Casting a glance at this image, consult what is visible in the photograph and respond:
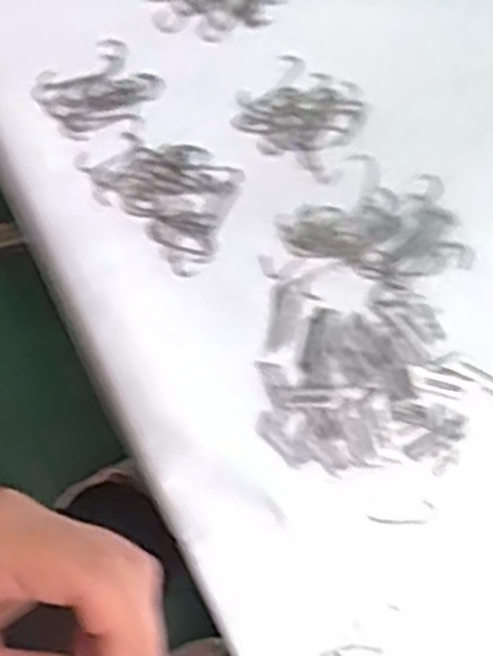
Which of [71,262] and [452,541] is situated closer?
[452,541]

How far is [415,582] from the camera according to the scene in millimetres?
403

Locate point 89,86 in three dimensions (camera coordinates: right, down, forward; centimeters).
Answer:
(-8.5, -13.0, 48.3)

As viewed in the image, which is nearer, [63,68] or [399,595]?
[399,595]

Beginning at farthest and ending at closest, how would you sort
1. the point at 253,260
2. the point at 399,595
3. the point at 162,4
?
the point at 162,4
the point at 253,260
the point at 399,595

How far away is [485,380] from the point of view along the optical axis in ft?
1.414

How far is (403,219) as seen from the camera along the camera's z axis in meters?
0.458

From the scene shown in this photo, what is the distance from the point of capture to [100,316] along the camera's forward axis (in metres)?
0.448

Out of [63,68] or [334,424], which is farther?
[63,68]

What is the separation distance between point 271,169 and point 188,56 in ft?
0.271

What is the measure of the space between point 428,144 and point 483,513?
0.197 meters

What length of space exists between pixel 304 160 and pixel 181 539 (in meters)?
0.210

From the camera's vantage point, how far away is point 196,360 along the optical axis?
441 millimetres

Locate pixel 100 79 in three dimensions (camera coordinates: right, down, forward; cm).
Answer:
(-7.9, -13.5, 48.4)

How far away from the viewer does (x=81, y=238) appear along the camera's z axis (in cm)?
45.9

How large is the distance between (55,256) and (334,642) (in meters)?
0.241

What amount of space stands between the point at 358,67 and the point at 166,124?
0.109 metres

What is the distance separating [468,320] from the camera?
43.9 centimetres

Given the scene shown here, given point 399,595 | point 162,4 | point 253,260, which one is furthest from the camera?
point 162,4

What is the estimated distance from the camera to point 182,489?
1.385ft

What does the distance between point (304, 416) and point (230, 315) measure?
6.5 centimetres

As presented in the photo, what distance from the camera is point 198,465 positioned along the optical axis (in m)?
0.425

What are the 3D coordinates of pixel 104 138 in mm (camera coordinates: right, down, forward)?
(-76, -101, 474)
